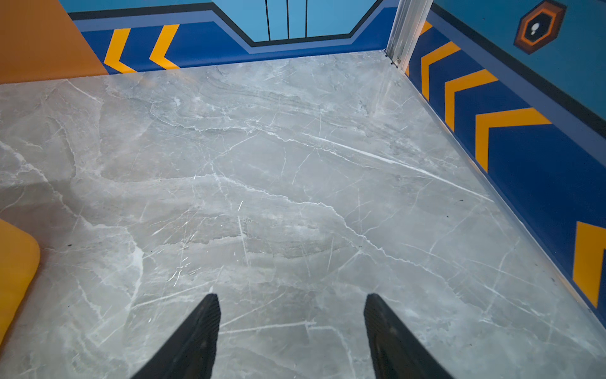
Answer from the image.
Question: Which is further off, the surface at (x=240, y=38) or the surface at (x=151, y=216)? Answer in JSON.
Answer: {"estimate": "surface at (x=240, y=38)"}

Question: Which is further off, the surface at (x=374, y=179) or the surface at (x=254, y=254)? Answer in JSON.
Answer: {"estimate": "surface at (x=374, y=179)"}

Question: Which is further off, the surface at (x=223, y=248) or the surface at (x=60, y=27)? Answer in JSON.
Answer: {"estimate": "surface at (x=60, y=27)"}

Question: distance camera the surface at (x=212, y=182)
(Unit: mm) Answer in JSON.
Answer: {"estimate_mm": 254}

Question: Find the real distance, not the image one, between the surface at (x=151, y=216) and the surface at (x=240, y=38). (Unit: mm) Answer in JSON.
Answer: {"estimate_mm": 350}

